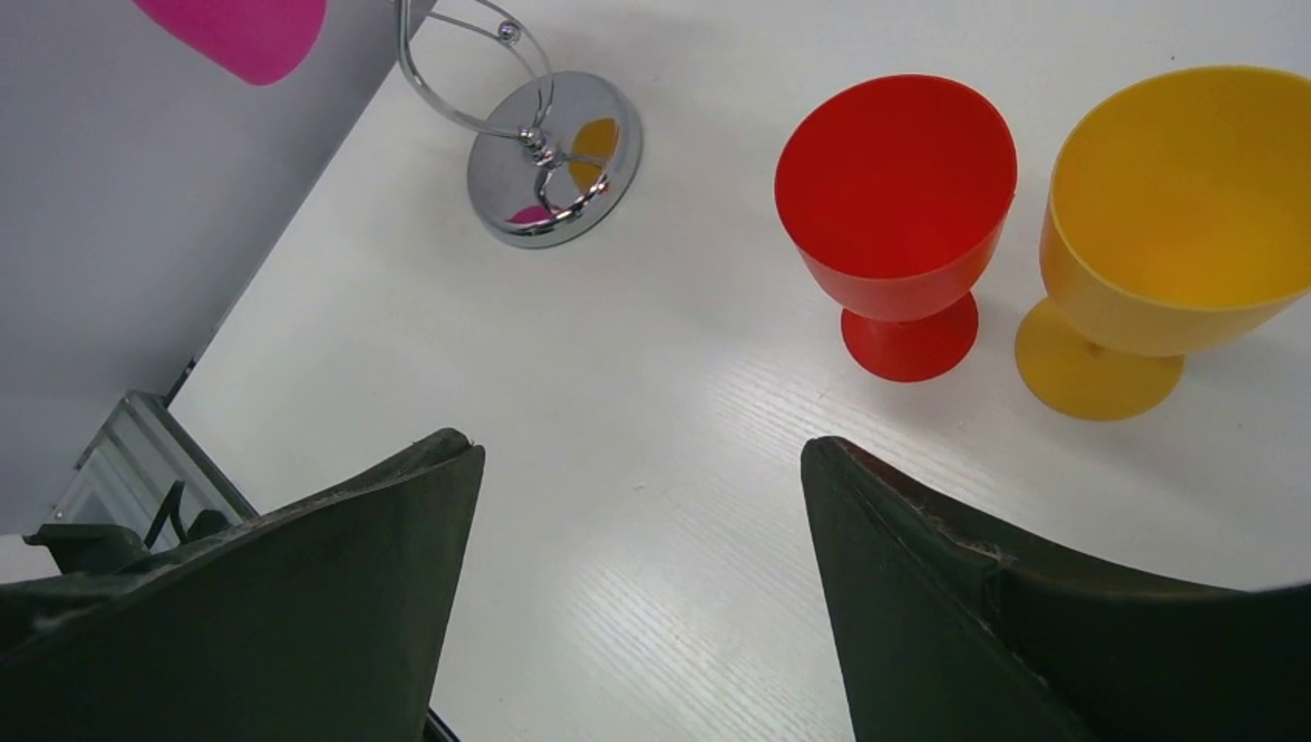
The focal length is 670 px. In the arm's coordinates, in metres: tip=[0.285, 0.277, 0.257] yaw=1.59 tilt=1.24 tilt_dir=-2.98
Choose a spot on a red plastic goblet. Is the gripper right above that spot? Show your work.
Red plastic goblet: at (898, 215)
Spot straight below the gripper: (821, 540)
Error right in the picture: about 0.061 m
Error up in the picture: about 0.121 m
Picture right, in the arm's axes = (cos(yaw), sin(yaw)) = (cos(1.59), sin(1.59)) = (-0.019, 1.000)
Picture up, in the arm's axes = (-sin(yaw), cos(yaw)) = (-1.000, -0.019)
Move = error right * picture right + error up * picture up = 0.061 * (-0.019, 1.000) + 0.121 * (-1.000, -0.019) = (-0.122, 0.059) m
Target = tip + move = (0.285, 0.277) + (-0.122, 0.059) = (0.163, 0.336) m
Distance to move = sqrt((-0.122)^2 + 0.059^2) = 0.136 m
Lined up (within 0.02 m)? 0.136 >= 0.02, so no
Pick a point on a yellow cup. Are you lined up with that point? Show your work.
Yellow cup: at (1181, 203)
Spot straight below the gripper: (821, 540)
Error right in the picture: about 0.159 m
Error up in the picture: about 0.107 m
Picture right, in the arm's axes = (cos(yaw), sin(yaw)) = (cos(1.59), sin(1.59)) = (-0.019, 1.000)
Picture up, in the arm's axes = (-sin(yaw), cos(yaw)) = (-1.000, -0.019)
Move = error right * picture right + error up * picture up = 0.159 * (-0.019, 1.000) + 0.107 * (-1.000, -0.019) = (-0.110, 0.157) m
Target = tip + move = (0.285, 0.277) + (-0.110, 0.157) = (0.175, 0.434) m
Distance to move = sqrt((-0.110)^2 + 0.157^2) = 0.192 m
Lined up (within 0.02 m)? 0.192 >= 0.02, so no
